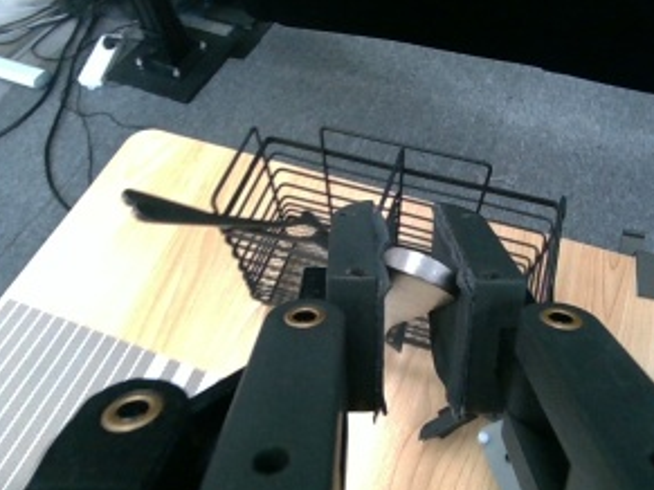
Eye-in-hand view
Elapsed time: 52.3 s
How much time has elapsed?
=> The elapsed time is 52.3 s.
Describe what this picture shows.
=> A black gripper holds a rounded, silver-coloured object above a light wooden table, with a black wire basket and a striped mat on it and grey carpet beyond.
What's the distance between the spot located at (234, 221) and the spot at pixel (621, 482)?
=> My estimate is 274 mm.
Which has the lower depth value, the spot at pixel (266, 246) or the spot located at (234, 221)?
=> I'd say the spot located at (234, 221).
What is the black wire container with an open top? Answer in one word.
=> Basket
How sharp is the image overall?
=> Slightly blurry and low resolution
